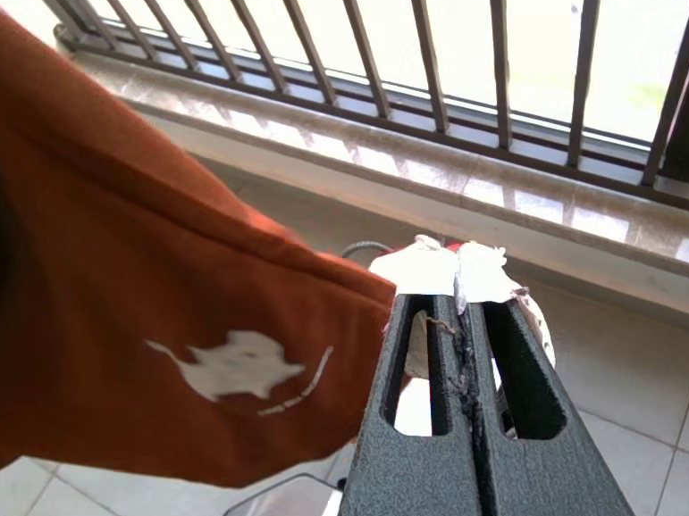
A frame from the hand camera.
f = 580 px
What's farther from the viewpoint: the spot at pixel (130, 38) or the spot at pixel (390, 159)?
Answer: the spot at pixel (130, 38)
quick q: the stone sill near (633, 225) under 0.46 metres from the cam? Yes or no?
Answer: no
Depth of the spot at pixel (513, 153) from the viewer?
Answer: 1.08 metres
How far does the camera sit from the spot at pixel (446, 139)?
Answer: 1.16 metres
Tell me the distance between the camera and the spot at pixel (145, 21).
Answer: 1.54 metres
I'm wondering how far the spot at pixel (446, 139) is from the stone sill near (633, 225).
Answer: 0.39 metres
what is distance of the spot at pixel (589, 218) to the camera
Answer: 1.03 metres
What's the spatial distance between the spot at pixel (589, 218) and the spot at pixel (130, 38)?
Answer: 1.29 metres
